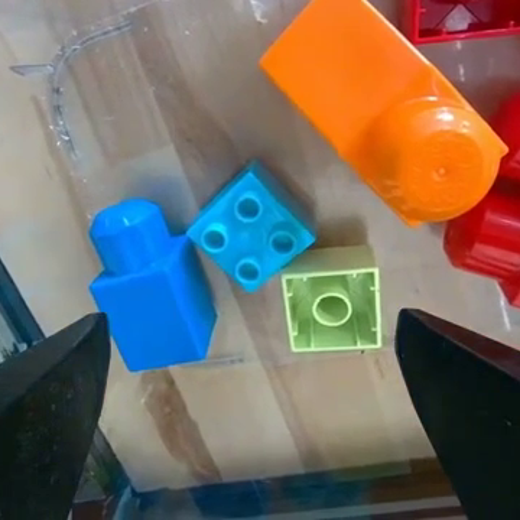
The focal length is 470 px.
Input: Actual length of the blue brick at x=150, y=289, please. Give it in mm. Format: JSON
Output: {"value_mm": 61}
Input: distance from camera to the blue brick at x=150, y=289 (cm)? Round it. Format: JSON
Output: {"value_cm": 16}
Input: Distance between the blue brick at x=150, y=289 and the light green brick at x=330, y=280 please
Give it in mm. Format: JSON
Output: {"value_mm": 62}
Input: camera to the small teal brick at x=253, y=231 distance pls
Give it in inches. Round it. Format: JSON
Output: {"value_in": 6}
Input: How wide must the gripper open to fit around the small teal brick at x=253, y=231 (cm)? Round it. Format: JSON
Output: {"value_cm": 3}
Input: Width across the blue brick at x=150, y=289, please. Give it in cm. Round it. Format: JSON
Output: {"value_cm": 4}
